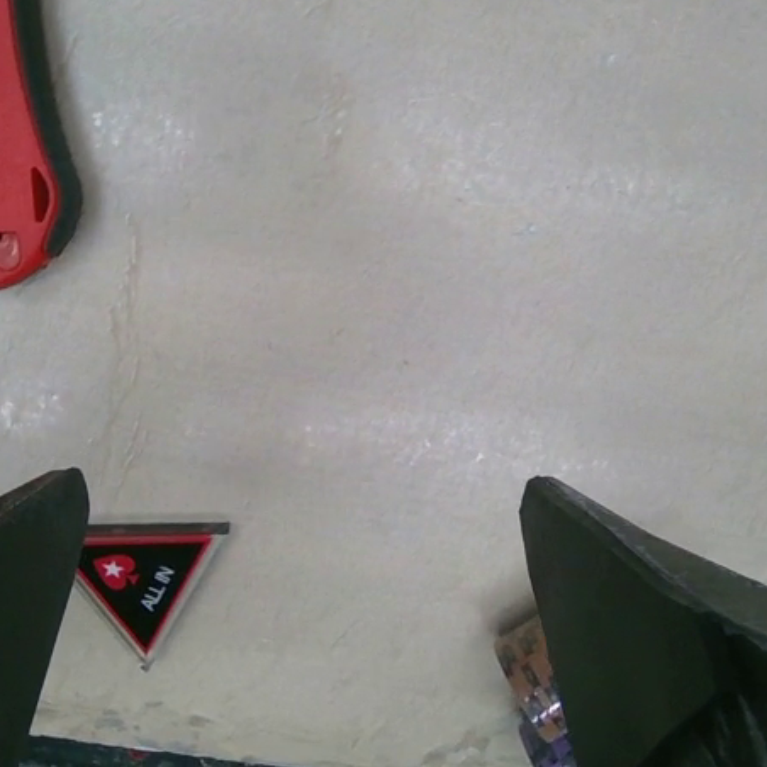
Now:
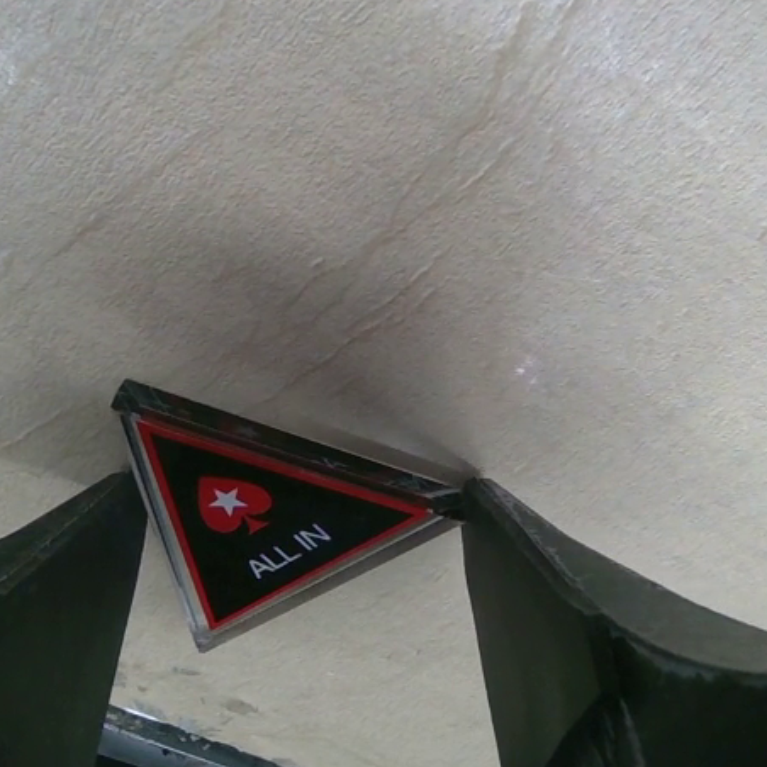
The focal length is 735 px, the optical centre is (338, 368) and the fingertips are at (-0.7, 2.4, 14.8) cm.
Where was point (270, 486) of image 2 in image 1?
[129, 552]
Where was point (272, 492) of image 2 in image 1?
[131, 556]
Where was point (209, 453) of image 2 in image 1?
[95, 546]
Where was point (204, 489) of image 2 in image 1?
[98, 566]
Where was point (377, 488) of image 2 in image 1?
[173, 540]
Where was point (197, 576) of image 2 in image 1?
[121, 620]
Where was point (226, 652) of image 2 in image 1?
[169, 679]
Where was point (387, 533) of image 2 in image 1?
[199, 558]
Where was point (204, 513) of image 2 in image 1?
[105, 580]
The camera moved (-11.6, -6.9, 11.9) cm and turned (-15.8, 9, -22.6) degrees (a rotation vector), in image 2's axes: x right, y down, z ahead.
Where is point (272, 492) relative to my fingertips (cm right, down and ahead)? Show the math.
In image 1: (131, 556)
Lens distortion: small
Corrected for the turn = (131, 556) rotated by (15.8, -9, 22.6) degrees = (-14, 238)
Disparity in x = -14 - 272 = -286 px
Pixels from centre = -14 - 338 = -352 px
Depth = (focal length * move right - pixels from centre * move ahead) / disparity = (735 * (-11.6) - (-352) * 11.9) / (-286) = (-8526 - (-4188.8)) / (-286) = -4337.2 / (-286) = 15.2 cm
Right of the camera = (x - centre x) * depth / focal length = (272 - 338) * 15.2 / 735 = -1.4 cm
Down from the camera = (y - centre y) * depth / focal length = (492 - 368) * 15.2 / 735 = 2.6 cm
Offset = (right, down, depth) - fingertips = (-1.4, 2.6, 15.2) - (-0.7, 2.4, 14.8) = (-0.7, 0.2, 0.4) cm
Is that point where the fingertips would close? yes
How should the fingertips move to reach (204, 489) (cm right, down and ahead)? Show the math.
In image 1: (98, 566)
Lens distortion: small
Corrected for the turn = (98, 566) rotated by (15.8, -9, 22.6) degrees = (-52, 234)
Disparity in x = -52 - 204 = -256 px
Pixels from centre = -52 - 338 = -390 px
Depth = (focal length * move right - pixels from centre * move ahead) / disparity = (735 * (-11.6) - (-390) * 11.9) / (-256) = (-8526 - (-4641)) / (-256) = -3885 / (-256) = 15.2 cm
Right of the camera = (x - centre x) * depth / focal length = (204 - 338) * 15.2 / 735 = -2.8 cm
Down from the camera = (y - centre y) * depth / focal length = (489 - 368) * 15.2 / 735 = 2.5 cm
Offset = (right, down, depth) - fingertips = (-2.8, 2.5, 15.2) - (-0.7, 2.4, 14.8) = (-2.1, 0.1, 0.4) cm
Is that point where the fingertips would close? maybe
